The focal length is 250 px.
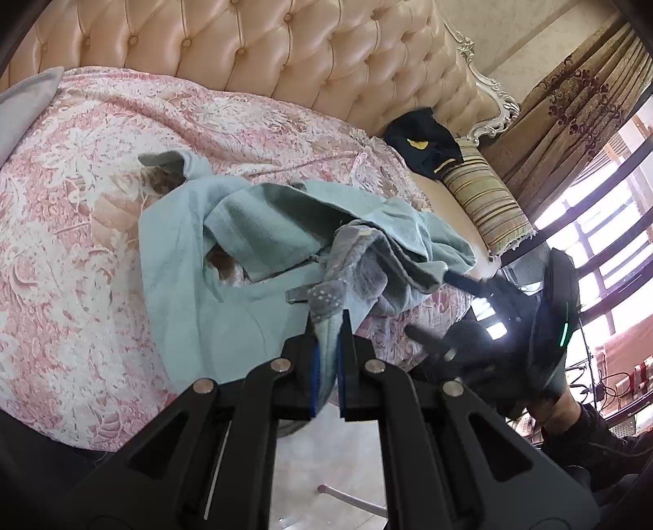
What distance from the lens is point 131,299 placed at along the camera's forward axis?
0.143m

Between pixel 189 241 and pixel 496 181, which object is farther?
pixel 496 181

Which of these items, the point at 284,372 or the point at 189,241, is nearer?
the point at 284,372

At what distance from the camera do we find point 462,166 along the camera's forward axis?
2.755 ft

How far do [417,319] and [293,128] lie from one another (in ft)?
1.302

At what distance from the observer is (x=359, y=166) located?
1.564 ft

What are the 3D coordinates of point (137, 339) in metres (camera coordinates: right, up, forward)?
(-0.137, -0.059, 0.135)

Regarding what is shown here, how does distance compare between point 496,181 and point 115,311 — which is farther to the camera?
point 496,181

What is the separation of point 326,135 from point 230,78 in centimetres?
27.9

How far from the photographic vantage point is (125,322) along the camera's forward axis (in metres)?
0.133

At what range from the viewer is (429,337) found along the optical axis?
0.187 meters

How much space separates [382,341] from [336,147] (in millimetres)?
378

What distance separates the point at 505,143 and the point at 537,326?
1.317 meters

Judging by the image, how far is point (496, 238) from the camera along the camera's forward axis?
2.433 feet

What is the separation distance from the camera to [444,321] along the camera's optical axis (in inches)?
14.99

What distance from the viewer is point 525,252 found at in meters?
1.099

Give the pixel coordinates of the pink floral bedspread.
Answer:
(62, 228)

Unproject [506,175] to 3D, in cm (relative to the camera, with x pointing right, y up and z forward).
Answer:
(91.1, 41.6, 101.5)
